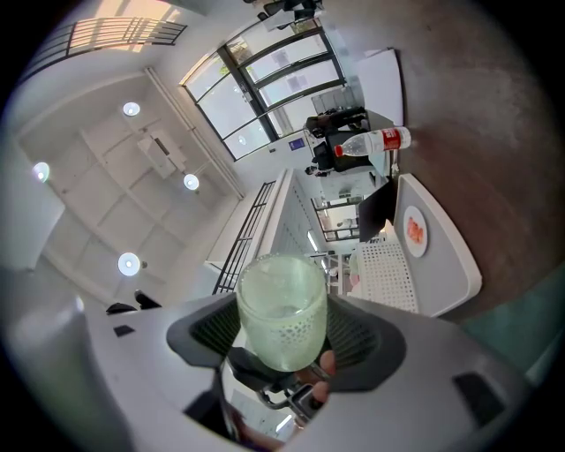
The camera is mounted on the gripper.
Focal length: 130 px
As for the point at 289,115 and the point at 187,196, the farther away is the point at 187,196.
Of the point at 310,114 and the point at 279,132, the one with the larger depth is the point at 279,132.
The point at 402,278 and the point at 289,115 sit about 14.5 feet from each other.
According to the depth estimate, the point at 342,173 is 11.9 feet from the camera.
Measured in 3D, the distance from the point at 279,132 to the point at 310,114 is 3.5 feet.
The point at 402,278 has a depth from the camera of 1.1 feet.
